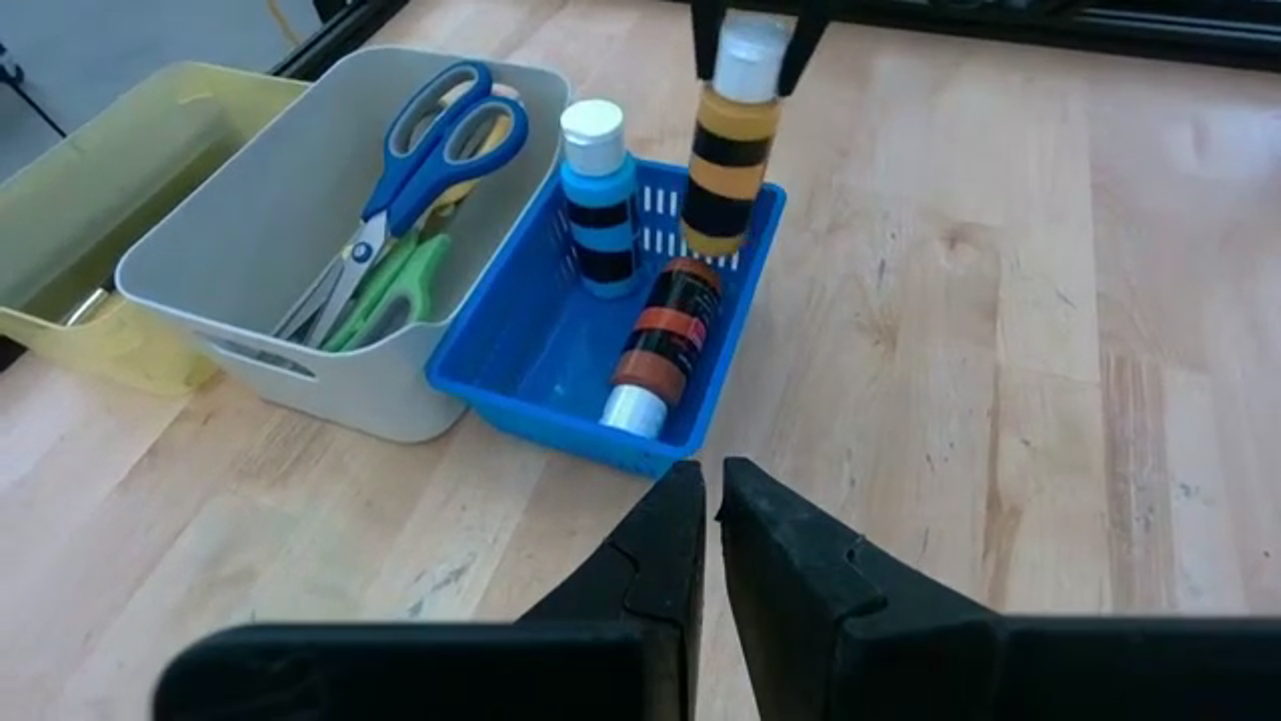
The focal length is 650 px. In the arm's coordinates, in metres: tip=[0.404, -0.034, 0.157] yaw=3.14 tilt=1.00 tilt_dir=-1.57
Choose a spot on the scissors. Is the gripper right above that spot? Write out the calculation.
Scissors: at (443, 157)
Where the gripper would land: (676, 687)
Gap right in the picture ≈ -0.112 m
Gap up in the picture ≈ 0.228 m
Picture right, in the arm's axes = (cos(yaw), sin(yaw)) = (cos(3.14), sin(3.14)) = (-1.000, 0.002)
Picture up, in the arm's axes = (-sin(yaw), cos(yaw)) = (-0.002, -1.000)
Move = gap right × picture right + gap up × picture up = -0.112 × (-1.000, 0.002) + 0.228 × (-0.002, -1.000) = (0.112, -0.228) m
New position = tip + move = (0.404, -0.034) + (0.112, -0.228) = (0.516, -0.262) m
Distance to move = √(0.112² + (-0.228)²) = 0.254 m
Lined up (within 0.02 m)? 0.254 ≥ 0.02, so no
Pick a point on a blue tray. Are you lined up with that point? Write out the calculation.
Blue tray: at (527, 353)
Where the gripper would land: (676, 687)
Gap right in the picture ≈ -0.070 m
Gap up in the picture ≈ 0.149 m
Picture right, in the arm's axes = (cos(yaw), sin(yaw)) = (cos(3.14), sin(3.14)) = (-1.000, 0.002)
Picture up, in the arm's axes = (-sin(yaw), cos(yaw)) = (-0.002, -1.000)
Move = gap right × picture right + gap up × picture up = -0.070 × (-1.000, 0.002) + 0.149 × (-0.002, -1.000) = (0.070, -0.149) m
New position = tip + move = (0.404, -0.034) + (0.070, -0.149) = (0.474, -0.183) m
Distance to move = √(0.070² + (-0.149)²) = 0.165 m
Lined up (within 0.02 m)? 0.165 ≥ 0.02, so no
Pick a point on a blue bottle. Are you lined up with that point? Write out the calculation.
Blue bottle: at (597, 169)
Where the gripper would land: (676, 687)
Gap right in the picture ≈ -0.032 m
Gap up in the picture ≈ 0.188 m
Picture right, in the arm's axes = (cos(yaw), sin(yaw)) = (cos(3.14), sin(3.14)) = (-1.000, 0.002)
Picture up, in the arm's axes = (-sin(yaw), cos(yaw)) = (-0.002, -1.000)
Move = gap right × picture right + gap up × picture up = -0.032 × (-1.000, 0.002) + 0.188 × (-0.002, -1.000) = (0.032, -0.188) m
New position = tip + move = (0.404, -0.034) + (0.032, -0.188) = (0.436, -0.222) m
Distance to move = √(0.032² + (-0.188)²) = 0.191 m
Lined up (within 0.02 m)? 0.191 ≥ 0.02, so no
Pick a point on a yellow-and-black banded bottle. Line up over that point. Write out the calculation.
Yellow-and-black banded bottle: at (741, 107)
Where the gripper would land: (676, 687)
Gap right in the picture ≈ 0.026 m
Gap up in the picture ≈ 0.180 m
Picture right, in the arm's axes = (cos(yaw), sin(yaw)) = (cos(3.14), sin(3.14)) = (-1.000, 0.002)
Picture up, in the arm's axes = (-sin(yaw), cos(yaw)) = (-0.002, -1.000)
Move = gap right × picture right + gap up × picture up = 0.026 × (-1.000, 0.002) + 0.180 × (-0.002, -1.000) = (-0.026, -0.180) m
New position = tip + move = (0.404, -0.034) + (-0.026, -0.180) = (0.378, -0.214) m
Distance to move = √((-0.026)² + (-0.180)²) = 0.182 m
Lined up already (within 0.02 m)? 0.182 ≥ 0.02, so no
